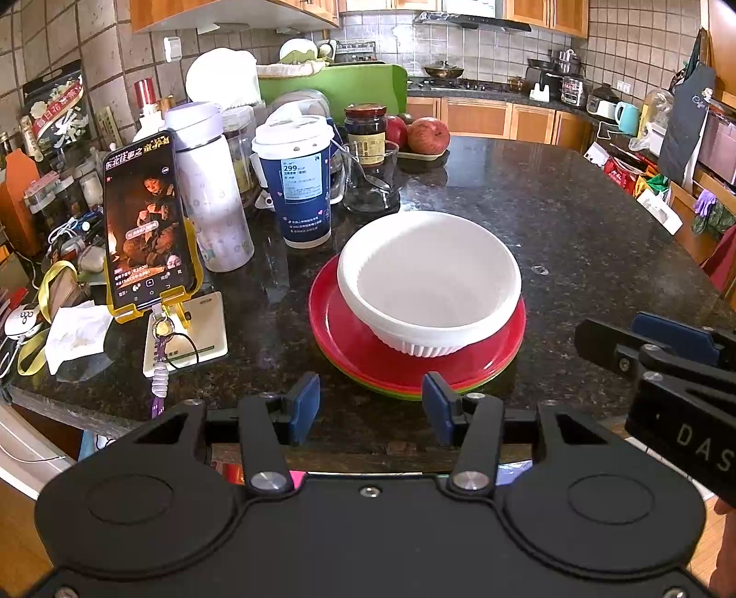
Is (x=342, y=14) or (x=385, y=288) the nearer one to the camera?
(x=385, y=288)

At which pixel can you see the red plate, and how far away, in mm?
(349, 340), 262 mm

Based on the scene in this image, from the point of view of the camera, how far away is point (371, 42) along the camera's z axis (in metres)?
2.208

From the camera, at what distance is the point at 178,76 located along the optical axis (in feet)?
2.413

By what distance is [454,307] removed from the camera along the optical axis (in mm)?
252

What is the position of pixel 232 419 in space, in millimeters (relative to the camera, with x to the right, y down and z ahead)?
(-41, 35, 89)

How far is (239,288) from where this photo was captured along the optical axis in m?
0.335

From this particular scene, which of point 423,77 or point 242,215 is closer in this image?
point 242,215

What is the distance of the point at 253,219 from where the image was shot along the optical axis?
440 millimetres

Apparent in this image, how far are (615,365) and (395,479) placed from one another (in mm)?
102

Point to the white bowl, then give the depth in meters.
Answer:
(427,275), 0.263 meters

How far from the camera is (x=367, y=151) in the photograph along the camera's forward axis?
455 mm

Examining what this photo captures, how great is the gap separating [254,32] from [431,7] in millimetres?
1459

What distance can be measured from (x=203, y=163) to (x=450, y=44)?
2.905 metres

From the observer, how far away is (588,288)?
0.315 m

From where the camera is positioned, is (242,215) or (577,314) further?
(242,215)

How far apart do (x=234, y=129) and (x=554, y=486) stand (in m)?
0.465

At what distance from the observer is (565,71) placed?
2.052 meters

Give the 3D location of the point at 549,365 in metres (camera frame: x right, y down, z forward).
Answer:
(0.143, 0.053, 0.248)
